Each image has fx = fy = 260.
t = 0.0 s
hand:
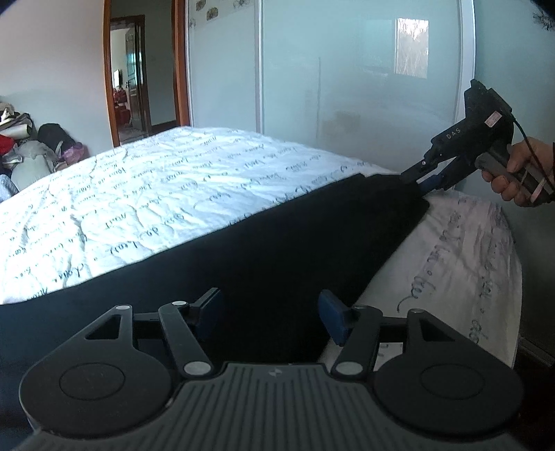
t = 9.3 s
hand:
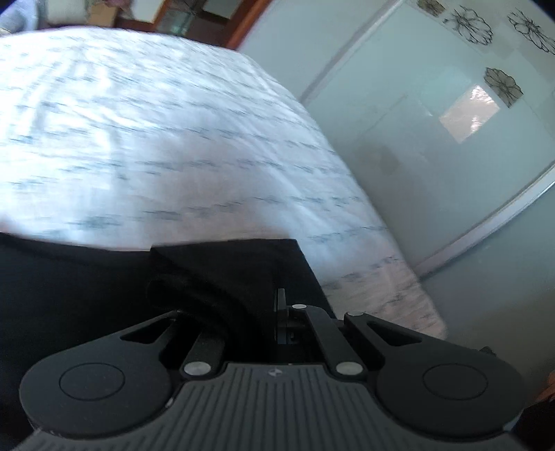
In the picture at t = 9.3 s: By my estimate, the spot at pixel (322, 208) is 42.7 centimeters from the camera.
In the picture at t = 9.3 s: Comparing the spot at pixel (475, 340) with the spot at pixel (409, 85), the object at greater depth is the spot at pixel (409, 85).
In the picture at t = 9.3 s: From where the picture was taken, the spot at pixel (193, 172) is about 30.0 centimeters away.
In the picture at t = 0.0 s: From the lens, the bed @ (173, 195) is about 36.7 centimeters away.
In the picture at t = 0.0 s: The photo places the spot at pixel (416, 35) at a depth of 42.8 centimeters.
